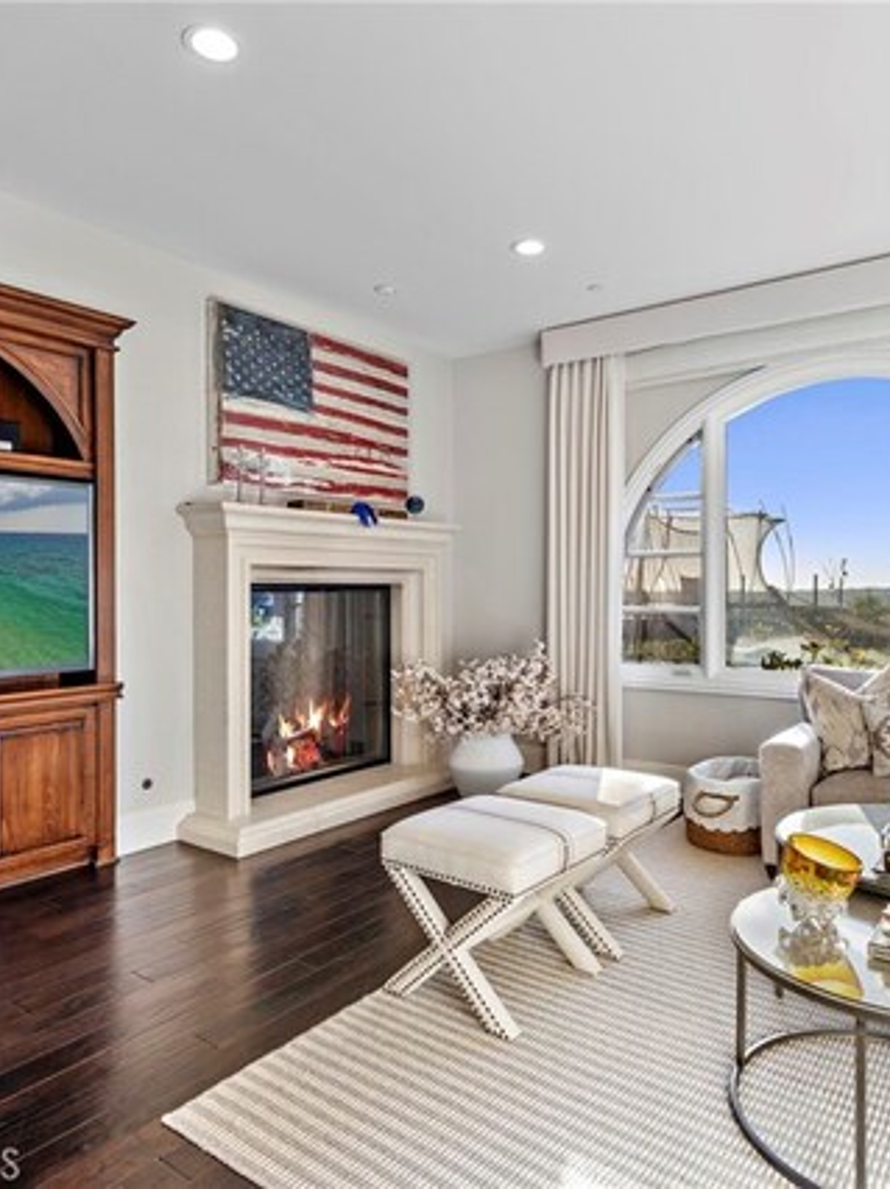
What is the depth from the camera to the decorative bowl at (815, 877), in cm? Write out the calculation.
Opposite edges: (811, 833), (811, 922)
Actual size across the line of sight ≈ 21.6 cm
Size in the image = 922 - 833 = 89 px
Focal length ≈ 830 px
Depth = focal length × actual size / size in the image = 830 × 21.6 / 89 = 201.4 cm
